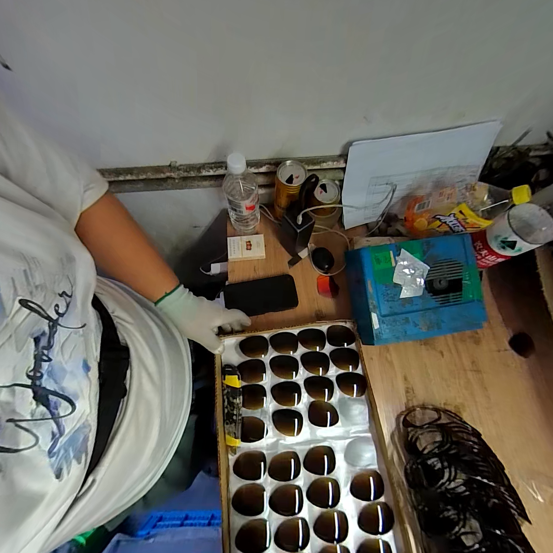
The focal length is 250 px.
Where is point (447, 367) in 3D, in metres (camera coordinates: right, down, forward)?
(0.377, 0.200, 0.542)

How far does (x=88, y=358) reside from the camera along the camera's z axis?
0.241 meters

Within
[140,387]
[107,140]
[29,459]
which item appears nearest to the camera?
[29,459]

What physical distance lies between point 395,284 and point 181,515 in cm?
133.0

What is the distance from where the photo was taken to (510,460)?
1.590 ft

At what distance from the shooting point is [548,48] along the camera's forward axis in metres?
0.369

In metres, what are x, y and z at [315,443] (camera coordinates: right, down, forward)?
(0.076, 0.323, 0.477)

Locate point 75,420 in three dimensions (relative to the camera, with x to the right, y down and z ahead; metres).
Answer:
(-0.185, 0.133, 0.227)

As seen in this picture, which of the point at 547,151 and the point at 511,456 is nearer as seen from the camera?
the point at 511,456

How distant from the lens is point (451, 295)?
1.590 ft

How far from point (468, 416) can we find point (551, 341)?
10.47 inches

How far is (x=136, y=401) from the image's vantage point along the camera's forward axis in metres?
0.292

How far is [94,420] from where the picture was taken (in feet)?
0.784

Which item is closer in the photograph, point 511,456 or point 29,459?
point 29,459

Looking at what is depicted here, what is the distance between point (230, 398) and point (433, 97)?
65.9 centimetres

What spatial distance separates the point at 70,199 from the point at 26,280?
5.63 inches

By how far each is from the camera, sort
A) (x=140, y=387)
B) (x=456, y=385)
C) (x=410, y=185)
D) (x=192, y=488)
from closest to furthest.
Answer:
1. (x=140, y=387)
2. (x=456, y=385)
3. (x=410, y=185)
4. (x=192, y=488)

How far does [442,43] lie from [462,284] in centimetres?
39.1

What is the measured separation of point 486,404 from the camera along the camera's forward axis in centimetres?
52.0

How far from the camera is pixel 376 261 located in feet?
1.557

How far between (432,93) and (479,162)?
0.226 m

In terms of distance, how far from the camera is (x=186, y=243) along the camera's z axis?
2.791 feet
